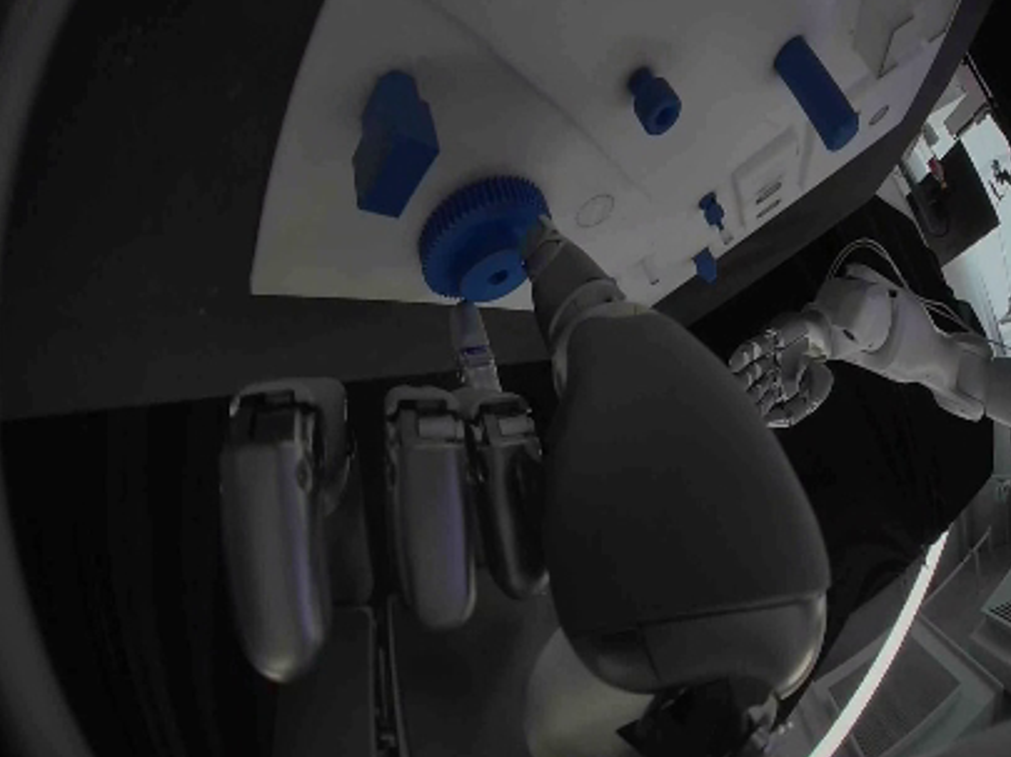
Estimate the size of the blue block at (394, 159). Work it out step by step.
True size: about 3.0 cm
Opposite edges: (383, 213), (411, 78)
Size in the image = sqrt((411 - 383)^2 + (213 - 78)^2) = 138 px
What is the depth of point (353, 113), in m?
0.074
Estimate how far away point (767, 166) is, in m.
0.191
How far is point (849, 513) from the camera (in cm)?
77.0
